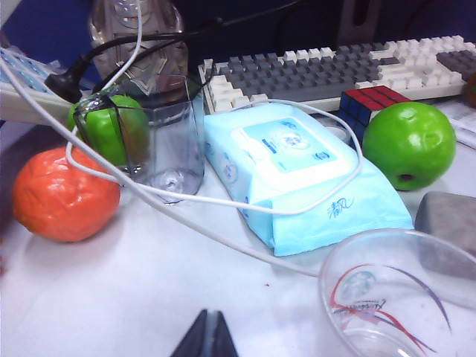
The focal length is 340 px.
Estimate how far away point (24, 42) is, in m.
0.499
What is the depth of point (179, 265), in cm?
26.8
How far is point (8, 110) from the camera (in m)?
0.303
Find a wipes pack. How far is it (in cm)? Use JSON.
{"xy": [297, 175], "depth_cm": 28.9}
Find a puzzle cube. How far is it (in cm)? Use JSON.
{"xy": [372, 104], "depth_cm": 36.4}
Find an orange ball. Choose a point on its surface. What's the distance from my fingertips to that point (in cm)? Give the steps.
Where the fingertips would meet: at (211, 314), depth ≈ 9.5 cm
Orange ball: at (65, 195), depth ≈ 25.2 cm
Forward = object depth − fingertip depth = 25.2 − 9.5 = 15.7 cm
Right of the fingertips ≈ -12.3 cm
Down from the fingertips ≈ -2.6 cm
Total distance = √(forward² + right² + down²) = √(15.7² + (-12.3)² + (-2.6)²) = 20.1 cm
